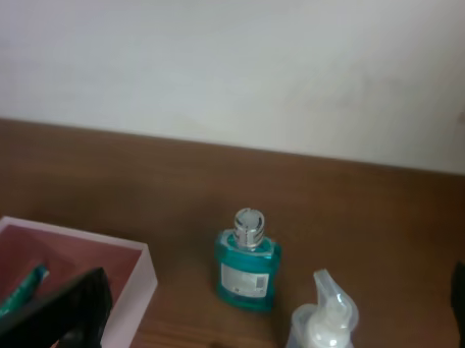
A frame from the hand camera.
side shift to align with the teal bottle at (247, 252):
Left: 2.4cm.
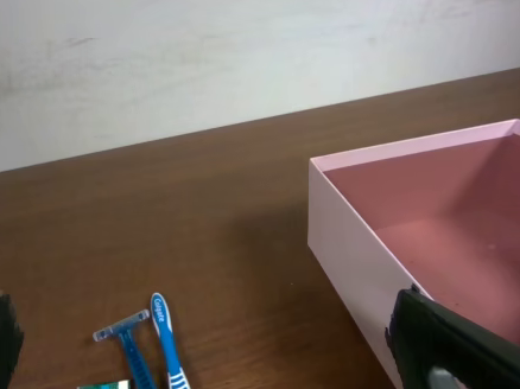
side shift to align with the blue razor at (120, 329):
Left: 6.6cm.
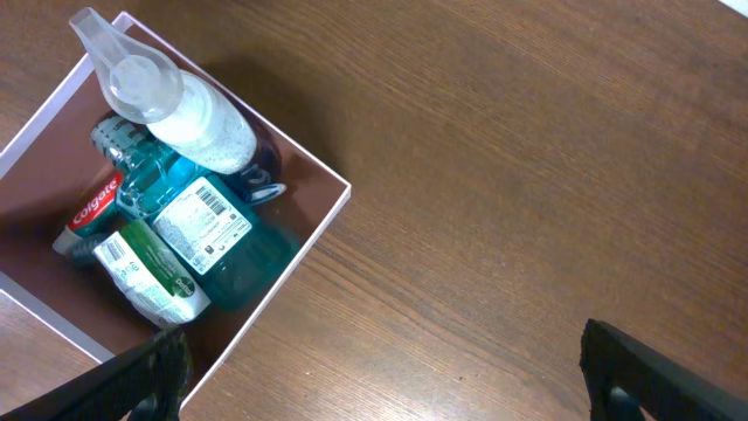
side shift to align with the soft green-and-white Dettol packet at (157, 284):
Left: 15.9cm.
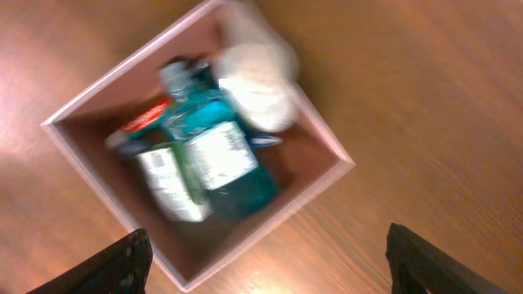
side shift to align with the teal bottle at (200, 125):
Left: 6.4cm.
